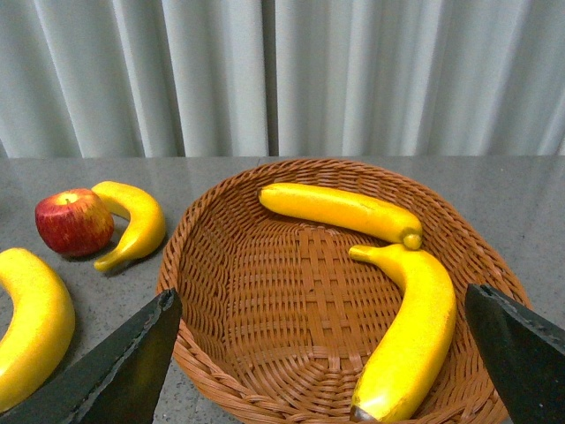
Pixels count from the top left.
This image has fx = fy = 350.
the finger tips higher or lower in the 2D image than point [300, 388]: Higher
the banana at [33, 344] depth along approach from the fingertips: 8.4 cm
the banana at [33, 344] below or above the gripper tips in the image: Below
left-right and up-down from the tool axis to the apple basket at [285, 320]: Left: 0.6 cm, down: 14.5 cm
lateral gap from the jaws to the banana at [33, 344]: Left: 17.7 cm
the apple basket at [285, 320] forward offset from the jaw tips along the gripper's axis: 12.8 cm
